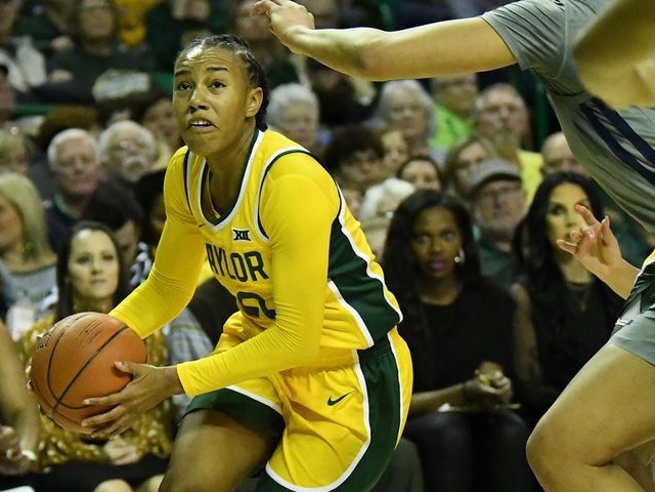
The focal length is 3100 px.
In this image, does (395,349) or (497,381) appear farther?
(497,381)

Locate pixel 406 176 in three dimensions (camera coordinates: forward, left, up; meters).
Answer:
(16.36, -0.42, 0.36)

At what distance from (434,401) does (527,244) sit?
1.47 metres

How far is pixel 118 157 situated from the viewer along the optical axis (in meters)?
16.5

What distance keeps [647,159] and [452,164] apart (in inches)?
383

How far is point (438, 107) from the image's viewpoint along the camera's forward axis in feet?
66.5

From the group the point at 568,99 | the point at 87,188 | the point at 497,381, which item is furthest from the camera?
the point at 87,188

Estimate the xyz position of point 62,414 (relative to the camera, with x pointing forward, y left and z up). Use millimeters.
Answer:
(8053, 689, -439)

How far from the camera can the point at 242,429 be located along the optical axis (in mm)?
8387

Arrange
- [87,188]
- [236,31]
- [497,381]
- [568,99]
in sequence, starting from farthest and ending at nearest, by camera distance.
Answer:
[236,31] → [87,188] → [497,381] → [568,99]

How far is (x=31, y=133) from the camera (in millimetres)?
18407

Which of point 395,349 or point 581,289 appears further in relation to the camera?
point 581,289

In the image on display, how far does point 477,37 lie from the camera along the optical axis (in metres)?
7.19

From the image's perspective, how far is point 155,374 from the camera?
7.97 metres

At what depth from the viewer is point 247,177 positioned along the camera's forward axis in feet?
26.8

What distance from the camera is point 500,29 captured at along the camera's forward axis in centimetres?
726

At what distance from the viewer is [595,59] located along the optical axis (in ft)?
17.4

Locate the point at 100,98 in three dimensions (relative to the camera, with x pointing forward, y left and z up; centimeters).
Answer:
(1931, 142, 92)

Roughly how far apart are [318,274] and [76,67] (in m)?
12.3

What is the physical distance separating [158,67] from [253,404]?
12697 mm

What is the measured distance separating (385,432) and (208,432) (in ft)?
1.64

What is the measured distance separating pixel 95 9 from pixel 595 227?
11.8 meters
